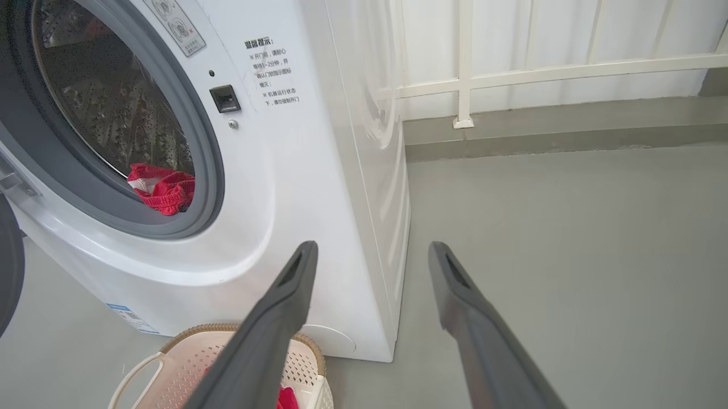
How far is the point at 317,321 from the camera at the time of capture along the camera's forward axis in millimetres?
442

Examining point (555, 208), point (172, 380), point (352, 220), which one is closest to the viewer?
point (352, 220)

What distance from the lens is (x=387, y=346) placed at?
0.455 meters

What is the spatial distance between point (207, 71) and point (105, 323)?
85.3cm

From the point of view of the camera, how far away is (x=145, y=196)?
0.436 metres

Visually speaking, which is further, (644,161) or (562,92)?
(562,92)

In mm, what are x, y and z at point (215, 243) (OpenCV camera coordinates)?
(-208, 22, 391)

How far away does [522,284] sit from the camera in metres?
0.593

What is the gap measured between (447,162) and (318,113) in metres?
0.933

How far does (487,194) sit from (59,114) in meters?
0.970

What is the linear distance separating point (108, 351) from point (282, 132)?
0.800 m

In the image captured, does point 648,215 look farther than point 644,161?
No

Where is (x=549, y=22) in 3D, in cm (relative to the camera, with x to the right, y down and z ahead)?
(64.1, -70.8, 91.3)

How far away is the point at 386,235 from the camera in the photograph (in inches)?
17.29

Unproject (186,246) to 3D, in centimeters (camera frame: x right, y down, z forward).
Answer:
(-26.1, 2.7, 40.9)

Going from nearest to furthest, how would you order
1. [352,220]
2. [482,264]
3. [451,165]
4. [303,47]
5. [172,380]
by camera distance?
[303,47], [352,220], [172,380], [482,264], [451,165]

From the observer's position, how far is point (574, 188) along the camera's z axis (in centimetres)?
80.8

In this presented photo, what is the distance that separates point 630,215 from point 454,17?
33.16 inches

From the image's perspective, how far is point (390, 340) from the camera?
47.2 cm

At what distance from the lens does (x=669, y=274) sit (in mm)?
539

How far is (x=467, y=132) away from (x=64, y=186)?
45.03 inches

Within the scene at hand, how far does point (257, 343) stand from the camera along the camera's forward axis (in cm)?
6.7

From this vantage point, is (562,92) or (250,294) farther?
(562,92)
